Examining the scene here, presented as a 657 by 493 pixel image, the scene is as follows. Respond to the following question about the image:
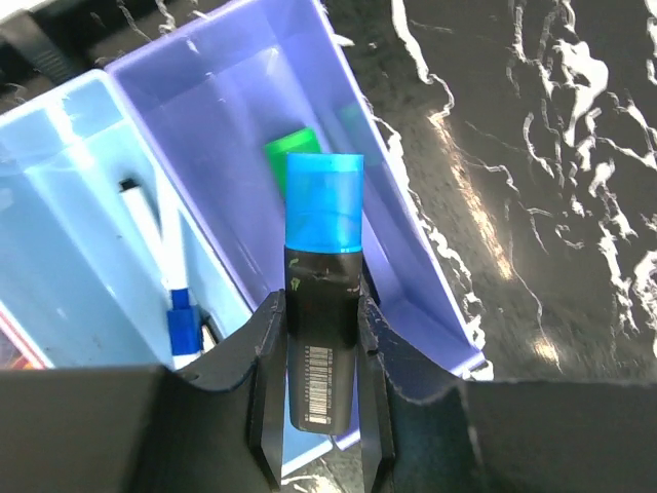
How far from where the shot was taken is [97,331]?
0.590 feet

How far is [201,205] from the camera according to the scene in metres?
0.20

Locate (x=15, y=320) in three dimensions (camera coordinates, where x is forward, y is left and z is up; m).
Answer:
(0.139, 0.110, -0.025)

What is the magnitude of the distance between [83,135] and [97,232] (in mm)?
48

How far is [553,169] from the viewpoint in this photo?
24.3 cm

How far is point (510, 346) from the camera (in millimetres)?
266

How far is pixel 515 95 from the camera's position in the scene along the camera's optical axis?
9.01 inches

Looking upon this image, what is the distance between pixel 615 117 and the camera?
24.3 cm

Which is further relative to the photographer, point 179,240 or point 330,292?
point 179,240

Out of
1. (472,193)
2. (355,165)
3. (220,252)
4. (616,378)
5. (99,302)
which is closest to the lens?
(355,165)

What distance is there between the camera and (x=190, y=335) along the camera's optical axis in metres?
0.20

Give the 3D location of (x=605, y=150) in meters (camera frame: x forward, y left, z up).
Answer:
(0.247, -0.171, 0.062)

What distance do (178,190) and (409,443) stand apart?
0.12 meters

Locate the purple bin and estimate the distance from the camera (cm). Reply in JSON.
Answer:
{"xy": [205, 123], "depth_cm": 19.9}

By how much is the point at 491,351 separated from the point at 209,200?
20.1cm

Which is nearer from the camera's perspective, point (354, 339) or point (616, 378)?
point (354, 339)

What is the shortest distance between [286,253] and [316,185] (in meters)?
0.03

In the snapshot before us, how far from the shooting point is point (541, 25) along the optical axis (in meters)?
0.22
